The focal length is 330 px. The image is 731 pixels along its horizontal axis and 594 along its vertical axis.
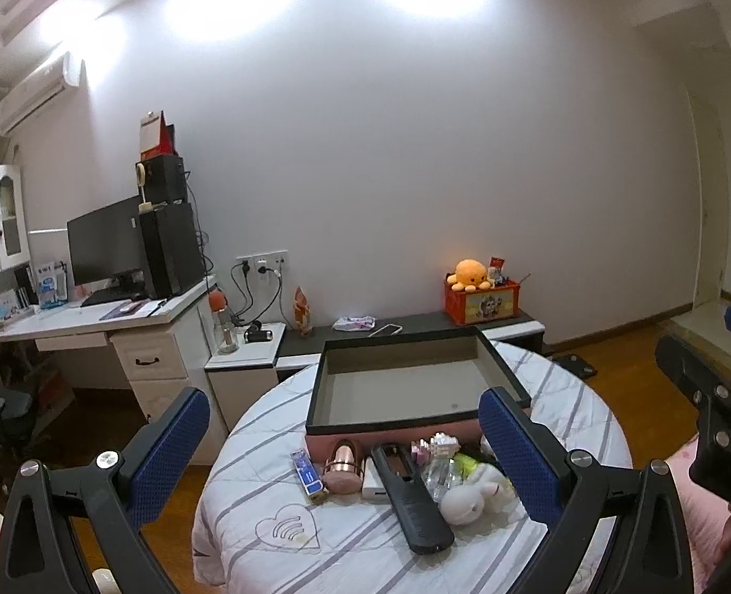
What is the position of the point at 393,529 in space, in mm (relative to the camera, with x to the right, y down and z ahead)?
(32, 227, 259)

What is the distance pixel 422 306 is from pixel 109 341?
1.402m

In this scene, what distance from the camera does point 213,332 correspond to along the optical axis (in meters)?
1.250

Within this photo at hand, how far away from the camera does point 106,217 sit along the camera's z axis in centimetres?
114.5

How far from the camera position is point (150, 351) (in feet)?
3.157

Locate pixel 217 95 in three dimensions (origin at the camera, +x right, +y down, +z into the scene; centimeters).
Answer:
(-66.7, -94.1, 118.7)

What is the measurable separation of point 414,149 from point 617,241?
4.751 feet

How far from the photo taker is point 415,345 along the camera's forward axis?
564mm

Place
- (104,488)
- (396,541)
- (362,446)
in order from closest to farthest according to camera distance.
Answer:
(104,488), (396,541), (362,446)

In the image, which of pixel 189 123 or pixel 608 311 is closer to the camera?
pixel 189 123

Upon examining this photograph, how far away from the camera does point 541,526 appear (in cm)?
22.4

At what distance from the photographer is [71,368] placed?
4.976 feet

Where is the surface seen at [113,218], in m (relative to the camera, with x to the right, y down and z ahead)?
(-1.163, -0.368, 1.151)

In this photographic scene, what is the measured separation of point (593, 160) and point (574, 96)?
391 millimetres

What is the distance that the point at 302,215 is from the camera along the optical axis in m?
1.405

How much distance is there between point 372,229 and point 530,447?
142.5 centimetres

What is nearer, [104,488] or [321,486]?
[104,488]

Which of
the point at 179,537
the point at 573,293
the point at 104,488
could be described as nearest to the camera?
the point at 104,488

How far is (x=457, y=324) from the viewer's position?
4.683ft

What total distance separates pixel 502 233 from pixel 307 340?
108.0cm

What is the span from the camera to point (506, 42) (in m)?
1.215

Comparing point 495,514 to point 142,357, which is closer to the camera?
point 495,514

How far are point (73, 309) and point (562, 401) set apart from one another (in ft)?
6.278
